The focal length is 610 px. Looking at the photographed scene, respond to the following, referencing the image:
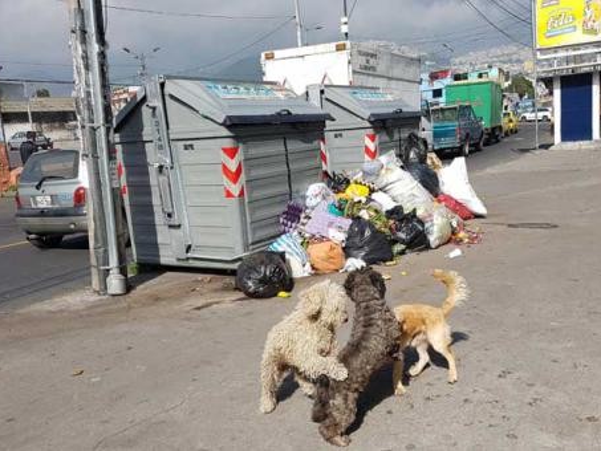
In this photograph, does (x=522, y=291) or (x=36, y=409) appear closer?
(x=36, y=409)

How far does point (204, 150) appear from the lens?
7169mm

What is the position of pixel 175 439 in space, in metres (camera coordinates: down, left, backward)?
(1.24, 0.72, -3.55)

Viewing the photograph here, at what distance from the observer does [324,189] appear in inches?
320

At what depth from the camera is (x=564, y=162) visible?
723 inches

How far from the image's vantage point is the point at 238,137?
7.01 m

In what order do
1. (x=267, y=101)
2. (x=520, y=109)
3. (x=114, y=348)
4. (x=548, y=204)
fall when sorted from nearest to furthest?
(x=114, y=348) → (x=267, y=101) → (x=548, y=204) → (x=520, y=109)

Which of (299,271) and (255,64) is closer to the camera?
(299,271)

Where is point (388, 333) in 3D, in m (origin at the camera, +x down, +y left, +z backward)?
(0.63, -0.51, -3.50)

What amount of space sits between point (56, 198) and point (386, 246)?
553 centimetres

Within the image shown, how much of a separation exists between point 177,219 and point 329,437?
475 centimetres

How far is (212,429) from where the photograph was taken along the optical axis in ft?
11.9

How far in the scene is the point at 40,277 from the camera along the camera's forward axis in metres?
8.55

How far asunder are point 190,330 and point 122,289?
194 cm

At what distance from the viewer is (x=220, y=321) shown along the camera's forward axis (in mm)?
5719

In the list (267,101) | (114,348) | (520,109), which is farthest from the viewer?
(520,109)

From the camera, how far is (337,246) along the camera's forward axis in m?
7.28

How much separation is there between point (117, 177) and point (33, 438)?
382 cm

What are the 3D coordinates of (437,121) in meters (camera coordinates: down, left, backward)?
(-4.18, -5.49, -24.18)

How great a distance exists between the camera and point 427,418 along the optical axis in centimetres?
349

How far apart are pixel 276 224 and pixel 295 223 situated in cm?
24

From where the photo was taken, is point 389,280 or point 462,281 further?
point 389,280

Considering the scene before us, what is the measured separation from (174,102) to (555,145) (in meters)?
20.3
